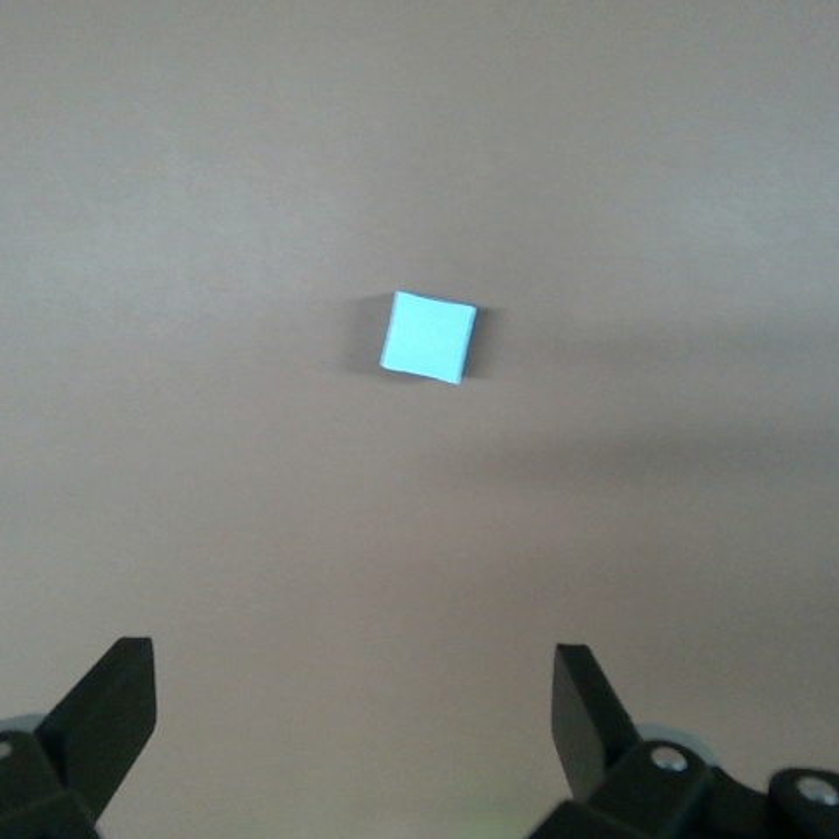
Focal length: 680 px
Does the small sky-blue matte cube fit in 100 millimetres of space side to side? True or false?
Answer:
true
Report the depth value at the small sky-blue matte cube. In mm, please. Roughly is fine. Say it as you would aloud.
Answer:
five hundred ten millimetres
